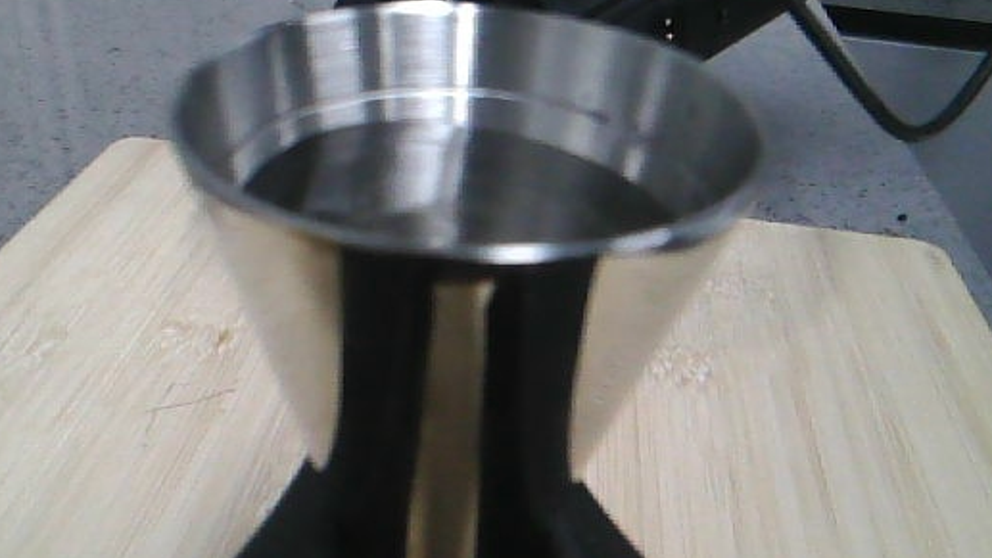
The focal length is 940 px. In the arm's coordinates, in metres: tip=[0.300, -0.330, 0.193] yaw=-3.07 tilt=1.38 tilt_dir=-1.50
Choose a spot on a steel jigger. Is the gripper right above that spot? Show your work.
Steel jigger: pixel (469, 206)
Going straight down, the gripper lands at: (435, 508)
Offset right in the picture ≈ 0.002 m
Offset up in the picture ≈ 0.004 m
Picture right, in the arm's axes = (cos(yaw), sin(yaw)) = (cos(-3.07), sin(-3.07)) = (-0.997, -0.072)
Picture up, in the arm's axes = (-sin(yaw), cos(yaw)) = (0.072, -0.997)
Move = offset right × picture right + offset up × picture up = 0.002 × (-0.997, -0.072) + 0.004 × (0.072, -0.997) = (-0.002, -0.004) m
Target = tip + move = (0.300, -0.330) + (-0.002, -0.004) = (0.298, -0.334) m
Length of the move = √((-0.002)² + (-0.004)²) = 0.004 m
Lined up (within 0.02 m)? 0.004 < 0.02, so yes
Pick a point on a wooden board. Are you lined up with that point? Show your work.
Wooden board: pixel (827, 455)
Going straight down, the gripper lands at: (435, 508)
Offset right in the picture ≈ 0.094 m
Offset up in the picture ≈ 0.080 m
Picture right, in the arm's axes = (cos(yaw), sin(yaw)) = (cos(-3.07), sin(-3.07)) = (-0.997, -0.072)
Picture up, in the arm's axes = (-sin(yaw), cos(yaw)) = (0.072, -0.997)
Move = offset right × picture right + offset up × picture up = 0.094 × (-0.997, -0.072) + 0.080 × (0.072, -0.997) = (-0.088, -0.087) m
Target = tip + move = (0.300, -0.330) + (-0.088, -0.087) = (0.212, -0.417) m
Length of the move = √((-0.088)² + (-0.087)²) = 0.124 m
Lined up (within 0.02 m)? 0.124 ≥ 0.02, so no
